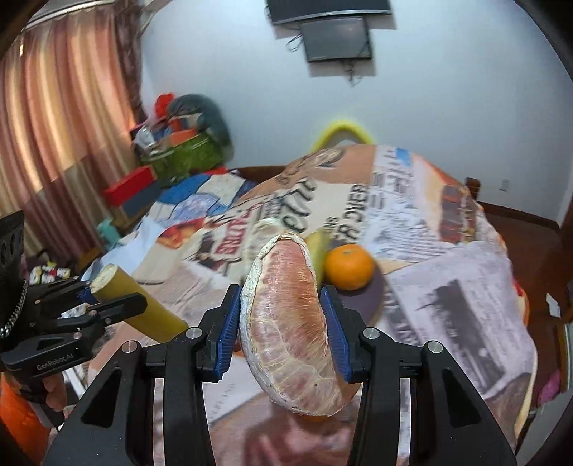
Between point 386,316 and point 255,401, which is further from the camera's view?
point 386,316

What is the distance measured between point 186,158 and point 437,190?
4.897ft

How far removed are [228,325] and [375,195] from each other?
0.47 meters

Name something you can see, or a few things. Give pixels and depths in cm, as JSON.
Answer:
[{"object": "peeled pomelo wedge", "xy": [287, 323], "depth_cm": 9.6}]

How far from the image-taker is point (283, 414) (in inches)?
6.55

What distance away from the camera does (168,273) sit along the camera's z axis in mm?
384

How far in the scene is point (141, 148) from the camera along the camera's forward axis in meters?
1.47

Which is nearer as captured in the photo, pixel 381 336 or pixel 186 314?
pixel 381 336

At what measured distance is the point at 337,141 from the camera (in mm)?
1333

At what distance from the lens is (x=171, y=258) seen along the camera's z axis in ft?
1.38

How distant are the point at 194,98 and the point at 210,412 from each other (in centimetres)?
177.4

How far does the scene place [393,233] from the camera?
0.36 metres

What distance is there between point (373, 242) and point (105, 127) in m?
1.93

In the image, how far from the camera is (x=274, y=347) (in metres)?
0.09

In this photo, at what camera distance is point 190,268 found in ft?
1.14

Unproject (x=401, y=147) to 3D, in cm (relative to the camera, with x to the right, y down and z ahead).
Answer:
(79.0, -58.2, 119.3)

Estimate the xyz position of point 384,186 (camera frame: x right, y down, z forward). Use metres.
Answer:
(0.249, -0.123, 0.480)

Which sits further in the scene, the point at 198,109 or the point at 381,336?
the point at 198,109
